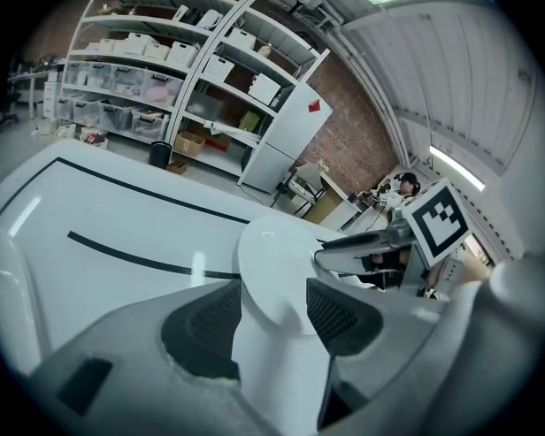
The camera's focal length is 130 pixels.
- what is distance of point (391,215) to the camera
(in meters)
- 0.150 m from the camera.
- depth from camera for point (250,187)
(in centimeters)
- It's about 191.2 cm away.
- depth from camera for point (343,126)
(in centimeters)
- Depth: 201.8 cm.
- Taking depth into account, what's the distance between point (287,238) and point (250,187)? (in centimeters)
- ~183.3 cm
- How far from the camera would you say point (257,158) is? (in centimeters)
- 159.6 cm or so.
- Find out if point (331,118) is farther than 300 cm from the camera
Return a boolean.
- false
